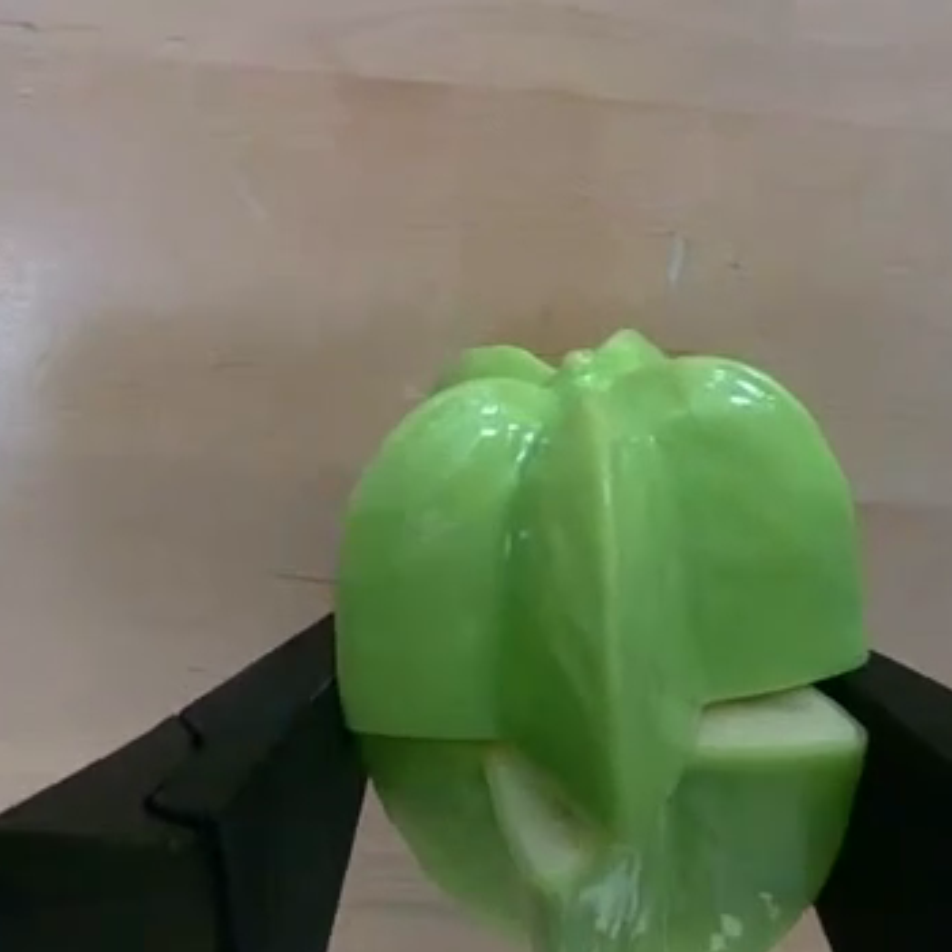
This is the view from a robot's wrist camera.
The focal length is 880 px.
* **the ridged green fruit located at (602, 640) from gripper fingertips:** 35mm
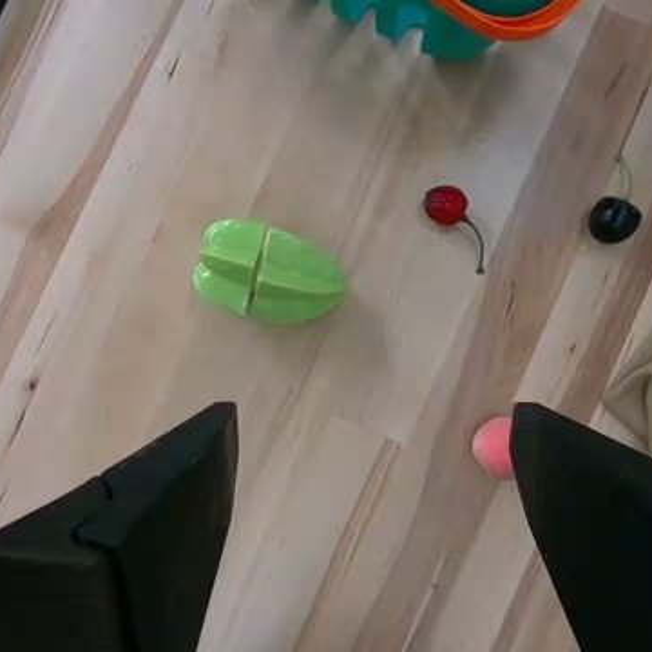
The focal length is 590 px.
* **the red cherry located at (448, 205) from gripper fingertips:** 230mm
